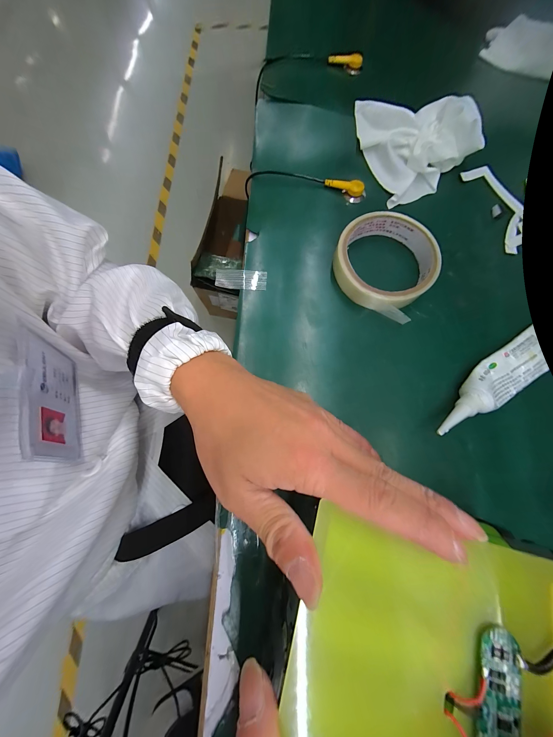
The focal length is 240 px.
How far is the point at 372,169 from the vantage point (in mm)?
264

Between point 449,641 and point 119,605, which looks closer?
point 449,641

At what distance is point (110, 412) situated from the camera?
25.2 cm

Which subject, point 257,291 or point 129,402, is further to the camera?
point 129,402

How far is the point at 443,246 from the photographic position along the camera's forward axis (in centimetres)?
24.5

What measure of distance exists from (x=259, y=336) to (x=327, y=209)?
15.4 cm

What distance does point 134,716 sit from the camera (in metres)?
0.68

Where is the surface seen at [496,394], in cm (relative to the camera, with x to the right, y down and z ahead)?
(18.6, 2.2, 20.3)

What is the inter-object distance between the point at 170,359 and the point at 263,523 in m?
0.11

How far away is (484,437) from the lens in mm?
199

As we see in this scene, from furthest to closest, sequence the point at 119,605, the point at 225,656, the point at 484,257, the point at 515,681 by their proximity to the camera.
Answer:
the point at 119,605 > the point at 484,257 > the point at 225,656 > the point at 515,681

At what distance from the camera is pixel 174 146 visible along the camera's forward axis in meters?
1.23

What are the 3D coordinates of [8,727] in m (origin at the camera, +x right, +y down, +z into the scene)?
(-0.681, 0.912, 0.609)

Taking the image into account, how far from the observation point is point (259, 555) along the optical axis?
17.9 cm

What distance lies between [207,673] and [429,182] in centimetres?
46.3

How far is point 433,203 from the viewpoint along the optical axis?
0.26 meters

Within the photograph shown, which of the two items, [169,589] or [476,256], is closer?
[476,256]

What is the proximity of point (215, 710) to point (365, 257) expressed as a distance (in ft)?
1.25

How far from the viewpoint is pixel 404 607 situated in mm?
122

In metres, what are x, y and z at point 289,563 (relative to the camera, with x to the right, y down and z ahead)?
(0.006, 0.090, 0.111)

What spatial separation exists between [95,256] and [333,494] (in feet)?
0.89

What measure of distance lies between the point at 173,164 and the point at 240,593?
1.72m

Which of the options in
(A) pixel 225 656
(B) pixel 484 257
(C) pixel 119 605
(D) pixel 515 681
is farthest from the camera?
(C) pixel 119 605
